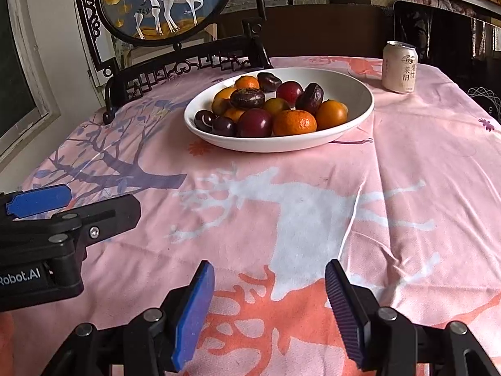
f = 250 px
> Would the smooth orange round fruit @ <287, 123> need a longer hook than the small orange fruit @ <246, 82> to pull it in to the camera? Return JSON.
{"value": "no"}
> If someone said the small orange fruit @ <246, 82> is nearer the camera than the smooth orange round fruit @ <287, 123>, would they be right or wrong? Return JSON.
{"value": "wrong"}
